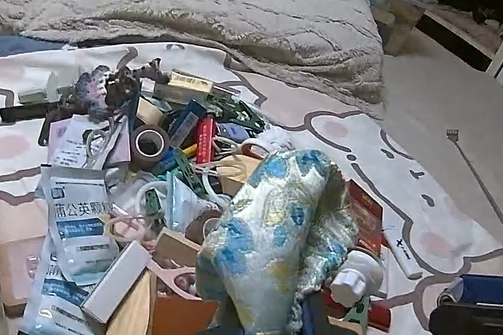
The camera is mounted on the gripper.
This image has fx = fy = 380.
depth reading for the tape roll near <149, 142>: 37.1 cm
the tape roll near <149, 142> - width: 3.9 cm
